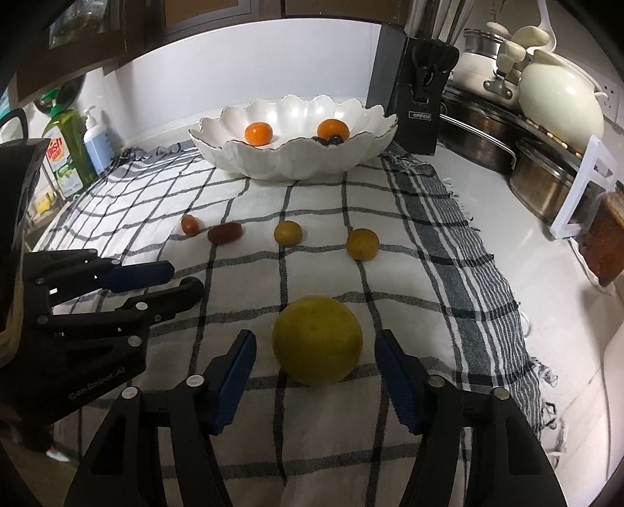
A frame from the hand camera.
is the large yellow-green fruit seen at (316, 339) more than 3 inches across
Answer:
No.
Say whether the white scalloped bowl seen at (273, 160) appears up or down from the large yellow-green fruit seen at (316, 339) in the image.
Answer:
up
Toward the large yellow-green fruit seen at (316, 339): must the black knife block seen at (422, 98) shift left or right in the frame?
Answer:
left
Please state whether the large yellow-green fruit seen at (316, 339) is down or up from the black knife block seen at (422, 98) in the image frame.
Answer:
down
Given that the white scalloped bowl seen at (273, 160) won't move, must the black knife block seen at (422, 98) go left or right to reach it?
Answer:
left
